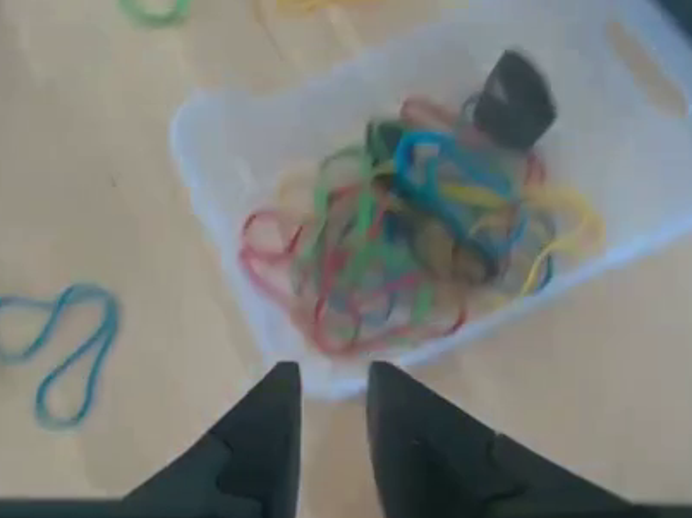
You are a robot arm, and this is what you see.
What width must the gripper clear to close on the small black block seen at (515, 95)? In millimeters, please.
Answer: 40 mm or so.
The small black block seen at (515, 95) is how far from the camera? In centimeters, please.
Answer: Somewhere near 27.4 cm.
